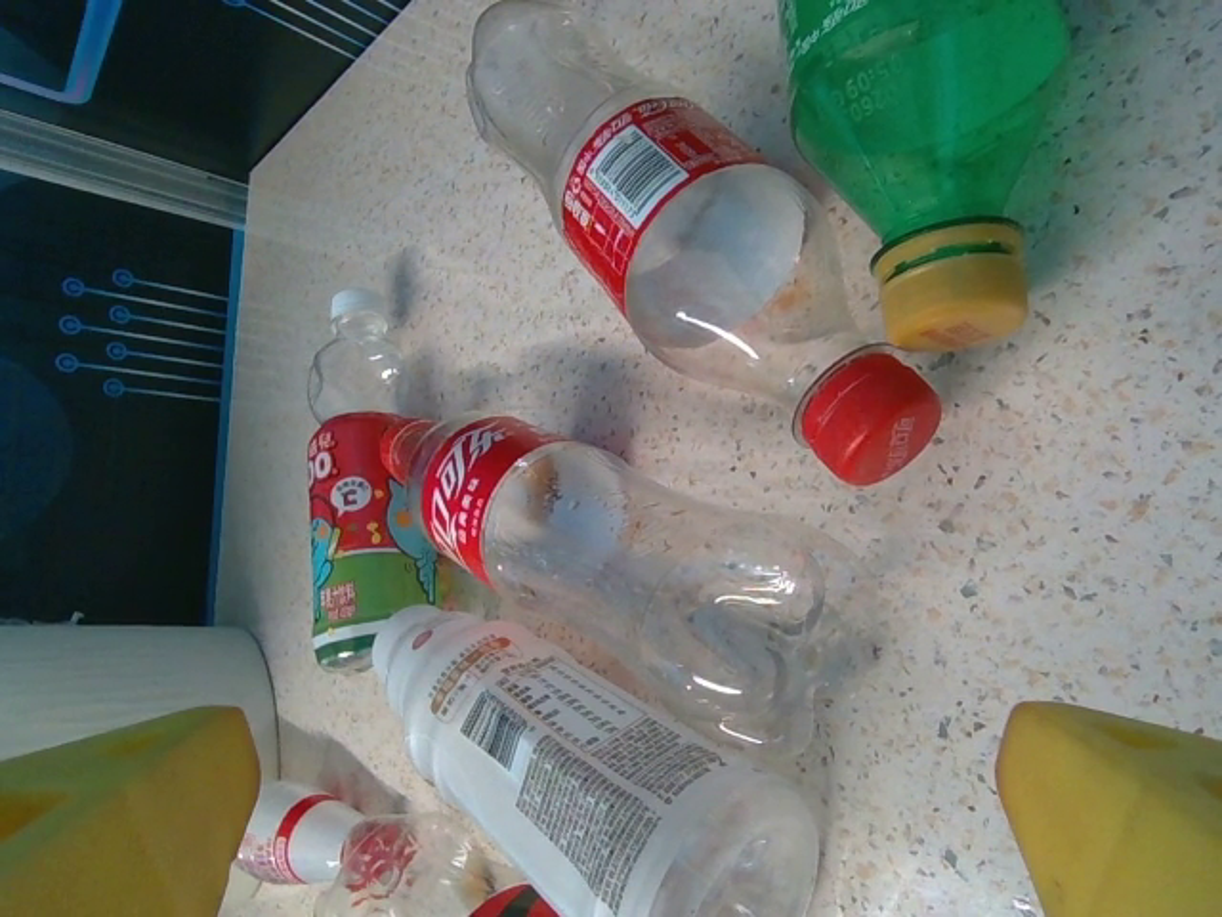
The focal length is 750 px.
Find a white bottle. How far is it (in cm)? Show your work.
Position in the image: (617, 810)
Edge pixels: (530, 879), (635, 699)
Span in pixels = √((635 - 530)² + (879 - 699)²) = 208 px
True span ≈ 5.8 cm
Distance from the camera = focal length × true span / span in pixels = 750 × 5.8 / 208 = 20.9 cm
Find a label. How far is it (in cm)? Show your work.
Position in the image: (659, 144)
Edge pixels: (578, 255), (708, 114)
Span in pixels = √((708 - 578)² + (255 - 114)²) = 192 px
True span ≈ 5.5 cm
Distance from the camera = focal length × true span / span in pixels = 750 × 5.5 / 192 = 21.5 cm
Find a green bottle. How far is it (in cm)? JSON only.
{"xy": [923, 96], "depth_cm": 15.8}
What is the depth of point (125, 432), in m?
0.734
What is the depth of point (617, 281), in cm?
21.4
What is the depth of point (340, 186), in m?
0.551
